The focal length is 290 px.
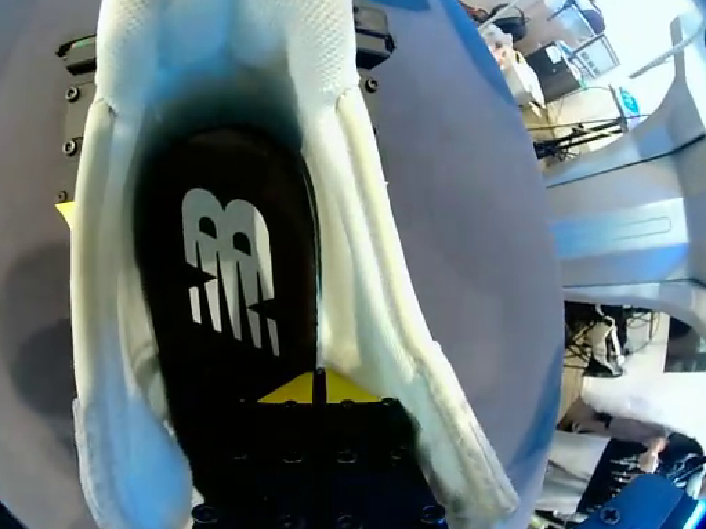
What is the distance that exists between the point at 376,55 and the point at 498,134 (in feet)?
0.670

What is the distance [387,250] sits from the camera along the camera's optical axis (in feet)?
0.244

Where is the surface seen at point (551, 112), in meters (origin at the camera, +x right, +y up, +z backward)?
(1.894, 1.369, -1.968)

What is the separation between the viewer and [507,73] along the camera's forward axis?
4.916 feet

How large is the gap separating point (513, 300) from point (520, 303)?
13mm

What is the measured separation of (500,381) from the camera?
0.696 ft

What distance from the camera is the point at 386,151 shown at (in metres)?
0.173

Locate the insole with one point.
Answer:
(225, 267)

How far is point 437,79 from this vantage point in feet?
0.677

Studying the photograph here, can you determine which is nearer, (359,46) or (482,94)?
(359,46)

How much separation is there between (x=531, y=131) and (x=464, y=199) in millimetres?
2285

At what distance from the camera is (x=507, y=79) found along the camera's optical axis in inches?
60.08

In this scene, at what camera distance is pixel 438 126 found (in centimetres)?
19.8

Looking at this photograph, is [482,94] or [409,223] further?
[482,94]

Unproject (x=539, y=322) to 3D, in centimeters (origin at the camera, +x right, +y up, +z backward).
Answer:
(18.8, -5.8, -24.5)

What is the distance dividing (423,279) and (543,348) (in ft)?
0.626

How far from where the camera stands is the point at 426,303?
17.8 cm

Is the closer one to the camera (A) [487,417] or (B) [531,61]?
(A) [487,417]
